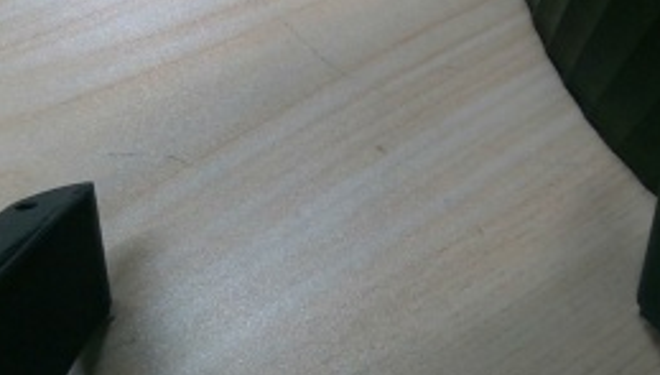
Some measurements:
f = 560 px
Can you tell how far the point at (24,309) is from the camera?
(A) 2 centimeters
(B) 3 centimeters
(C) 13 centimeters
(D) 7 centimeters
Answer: D
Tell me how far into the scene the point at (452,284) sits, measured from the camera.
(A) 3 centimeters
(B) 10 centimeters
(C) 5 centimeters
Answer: B
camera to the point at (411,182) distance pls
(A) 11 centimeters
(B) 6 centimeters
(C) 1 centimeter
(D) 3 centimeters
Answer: A
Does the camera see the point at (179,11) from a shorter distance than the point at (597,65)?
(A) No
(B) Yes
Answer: A
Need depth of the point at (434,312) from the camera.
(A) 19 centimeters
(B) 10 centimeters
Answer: B
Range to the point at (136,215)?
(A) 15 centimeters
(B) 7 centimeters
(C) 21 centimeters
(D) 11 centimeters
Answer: D
